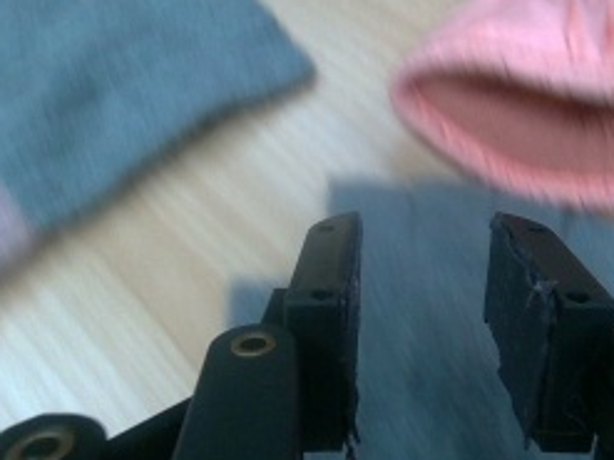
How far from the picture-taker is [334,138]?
0.586 ft

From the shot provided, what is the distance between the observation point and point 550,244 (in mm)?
78

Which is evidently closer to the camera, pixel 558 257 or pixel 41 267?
pixel 558 257

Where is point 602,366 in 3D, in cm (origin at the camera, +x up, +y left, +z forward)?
(-1.7, -3.6, 6.1)

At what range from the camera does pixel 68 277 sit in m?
0.16

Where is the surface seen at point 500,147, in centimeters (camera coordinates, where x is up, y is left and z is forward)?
(2.4, -5.7, 15.4)

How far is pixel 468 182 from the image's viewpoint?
0.17 meters

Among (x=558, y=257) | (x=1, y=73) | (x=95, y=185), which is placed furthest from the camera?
(x=1, y=73)

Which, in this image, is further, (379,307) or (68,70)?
(68,70)

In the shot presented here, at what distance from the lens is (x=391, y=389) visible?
0.437 ft

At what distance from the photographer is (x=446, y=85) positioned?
0.15 m

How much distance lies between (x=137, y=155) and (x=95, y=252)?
0.03 m

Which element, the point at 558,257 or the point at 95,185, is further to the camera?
the point at 95,185

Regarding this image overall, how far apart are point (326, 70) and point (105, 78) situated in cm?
7.2

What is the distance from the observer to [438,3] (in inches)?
7.93

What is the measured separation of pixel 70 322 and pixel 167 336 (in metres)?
0.03

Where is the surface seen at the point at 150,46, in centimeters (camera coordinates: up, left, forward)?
(6.1, 5.1, 18.8)

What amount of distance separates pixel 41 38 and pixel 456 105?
141 mm

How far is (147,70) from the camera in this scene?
0.600 ft

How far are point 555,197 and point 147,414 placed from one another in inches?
5.03

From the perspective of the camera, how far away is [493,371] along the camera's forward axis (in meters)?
0.13

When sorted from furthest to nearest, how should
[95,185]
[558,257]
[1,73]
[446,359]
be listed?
[1,73] > [95,185] > [446,359] > [558,257]

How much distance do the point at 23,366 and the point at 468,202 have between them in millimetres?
132
